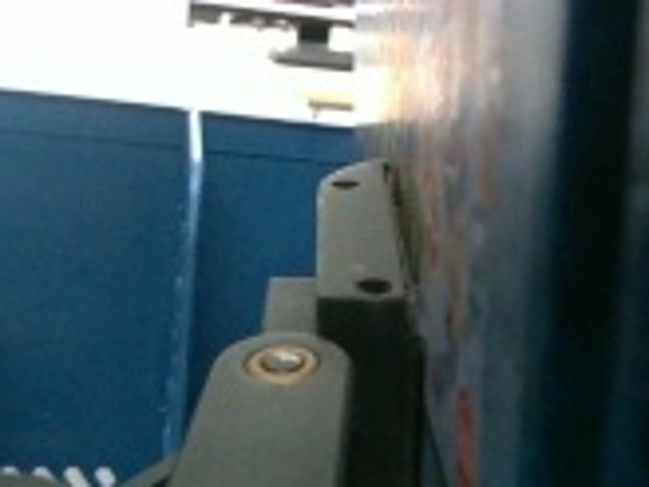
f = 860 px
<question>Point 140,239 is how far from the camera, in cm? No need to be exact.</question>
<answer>29 centimetres.</answer>
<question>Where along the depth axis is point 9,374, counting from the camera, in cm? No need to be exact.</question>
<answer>30 centimetres.</answer>
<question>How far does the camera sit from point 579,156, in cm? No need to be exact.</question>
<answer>4 centimetres.</answer>
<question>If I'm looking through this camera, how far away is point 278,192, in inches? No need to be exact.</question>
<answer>12 inches.</answer>
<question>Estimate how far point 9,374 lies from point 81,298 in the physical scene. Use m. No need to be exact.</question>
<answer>0.04 metres.</answer>
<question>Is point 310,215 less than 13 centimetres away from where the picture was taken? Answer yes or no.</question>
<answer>No.</answer>
